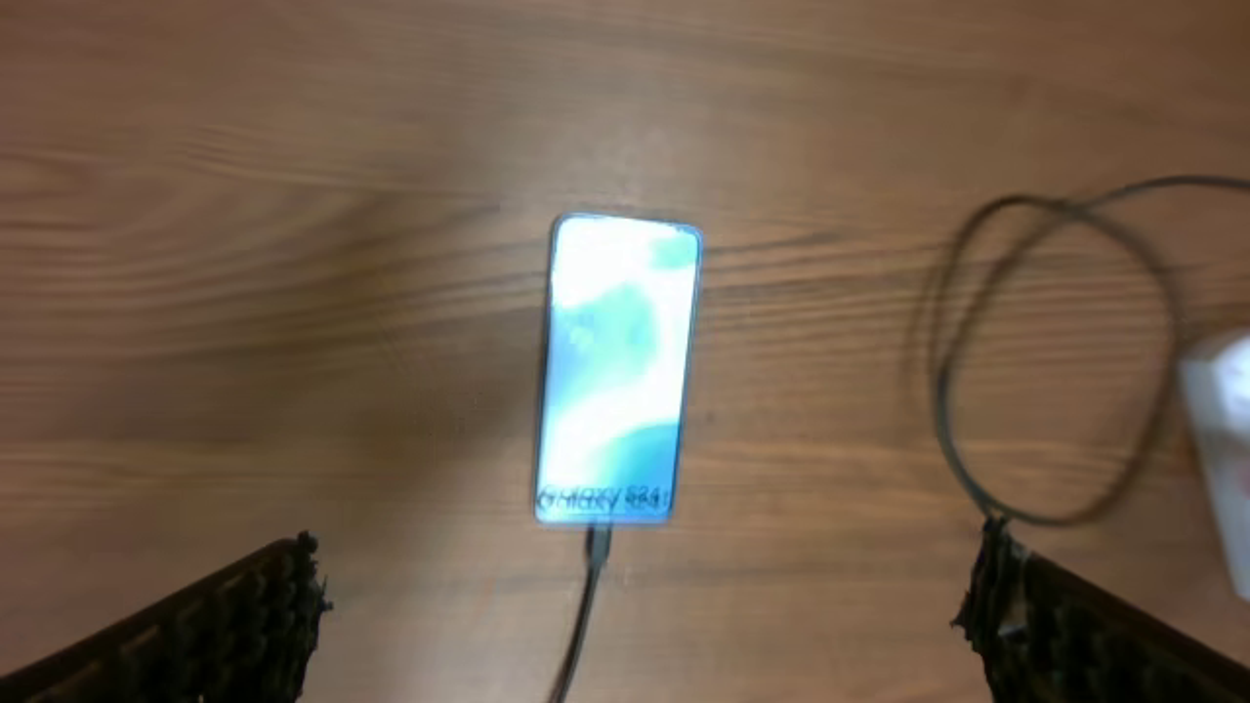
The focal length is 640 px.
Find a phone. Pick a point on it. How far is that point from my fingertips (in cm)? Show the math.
Where the fingertips would meet: at (620, 577), depth ≈ 9.5 cm
Phone: at (622, 282), depth ≈ 31.7 cm
Forward = object depth - fingertip depth = 31.7 - 9.5 = 22.2 cm
Right of the fingertips ≈ -0.1 cm
Down from the fingertips ≈ -6.9 cm
Straight-line distance = sqrt(forward^2 + right^2 + down^2) = sqrt(22.2^2 + (-0.1)^2 + (-6.9)^2) = 23.2 cm
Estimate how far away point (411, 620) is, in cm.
32.9
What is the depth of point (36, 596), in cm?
28.8
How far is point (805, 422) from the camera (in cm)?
36.2
